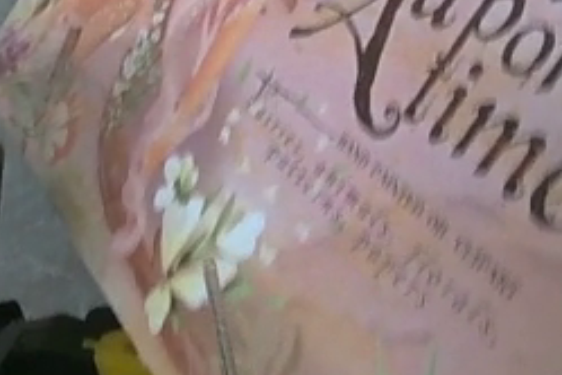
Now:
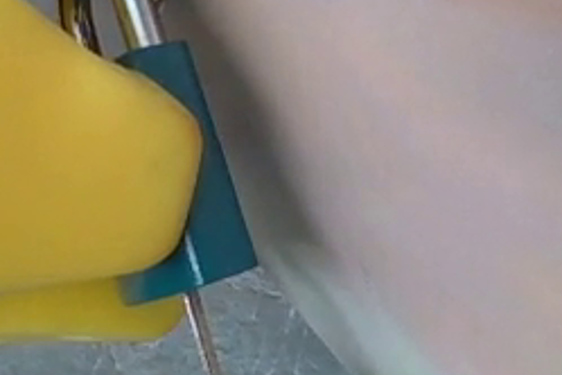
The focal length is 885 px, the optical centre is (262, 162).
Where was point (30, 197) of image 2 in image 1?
out of view
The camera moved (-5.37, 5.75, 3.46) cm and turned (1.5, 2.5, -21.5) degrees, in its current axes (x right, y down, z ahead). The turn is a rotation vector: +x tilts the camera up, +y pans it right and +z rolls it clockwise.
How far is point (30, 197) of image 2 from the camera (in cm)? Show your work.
In image 1: out of view, so can't triangulate
Estimated depth ≈ 7.5 cm
